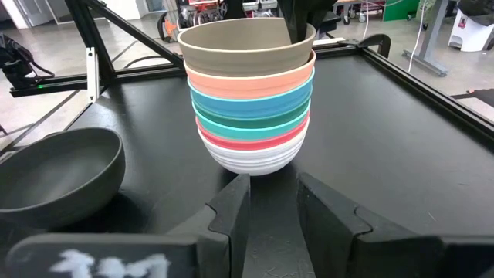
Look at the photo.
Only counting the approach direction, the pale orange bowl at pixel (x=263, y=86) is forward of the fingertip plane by 140 mm.
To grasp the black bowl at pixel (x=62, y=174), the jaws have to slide left.
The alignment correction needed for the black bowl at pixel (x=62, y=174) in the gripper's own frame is 281 mm left and 117 mm down.
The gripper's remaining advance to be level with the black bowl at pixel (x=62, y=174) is 223 mm.
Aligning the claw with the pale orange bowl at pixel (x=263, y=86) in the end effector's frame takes 4 mm right and 22 mm up.
